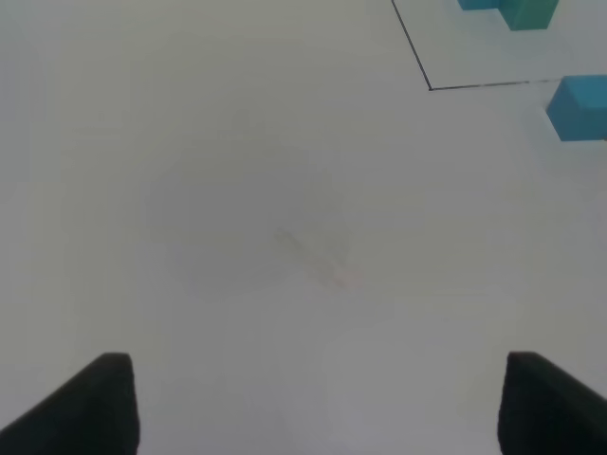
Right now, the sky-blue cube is 44.6 centimetres from the gripper tips.
